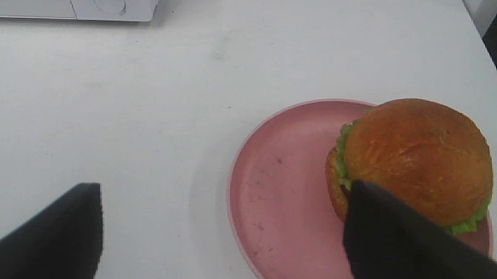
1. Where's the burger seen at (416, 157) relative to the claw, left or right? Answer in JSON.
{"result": "right"}
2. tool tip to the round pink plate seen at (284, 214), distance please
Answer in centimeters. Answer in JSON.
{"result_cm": 26.2}
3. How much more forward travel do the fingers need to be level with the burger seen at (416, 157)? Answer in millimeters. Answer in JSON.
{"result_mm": 145}
